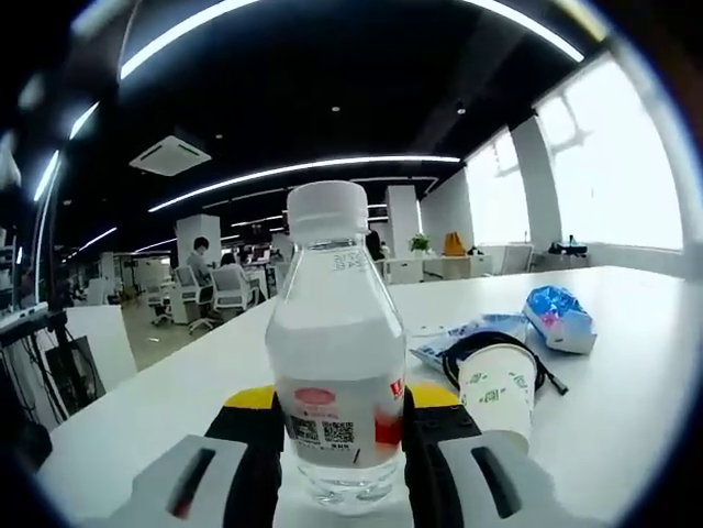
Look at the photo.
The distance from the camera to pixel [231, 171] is 394.7 centimeters.
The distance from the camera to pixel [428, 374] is 25.7 centimeters.
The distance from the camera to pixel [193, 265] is 320.1 centimeters.
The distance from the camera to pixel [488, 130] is 296.2 centimeters.
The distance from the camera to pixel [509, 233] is 312.2 centimeters.
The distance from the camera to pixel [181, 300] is 314.5 centimeters.
